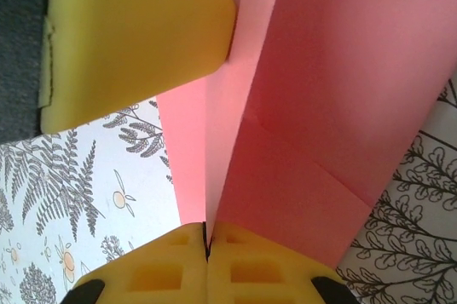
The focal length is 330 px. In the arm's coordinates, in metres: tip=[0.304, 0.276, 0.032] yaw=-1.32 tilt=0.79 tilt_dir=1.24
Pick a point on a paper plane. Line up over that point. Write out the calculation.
Paper plane: at (337, 79)
Going straight down, the gripper lands at: (235, 225)
Error right in the picture ≈ 0.030 m
Error up in the picture ≈ 0.044 m
Picture right, in the arm's axes = (cos(yaw), sin(yaw)) = (cos(-1.32), sin(-1.32)) = (0.248, -0.969)
Picture up, in the arm's axes = (-sin(yaw), cos(yaw)) = (0.969, 0.248)
Move = error right × picture right + error up × picture up = 0.030 × (0.248, -0.969) + 0.044 × (0.969, 0.248) = (0.050, -0.018) m
Target = tip + move = (0.304, 0.276) + (0.050, -0.018) = (0.354, 0.258) m
Length of the move = √(0.050² + (-0.018)²) = 0.053 m
Lined up before the move (within 0.02 m)? 0.053 ≥ 0.02, so no
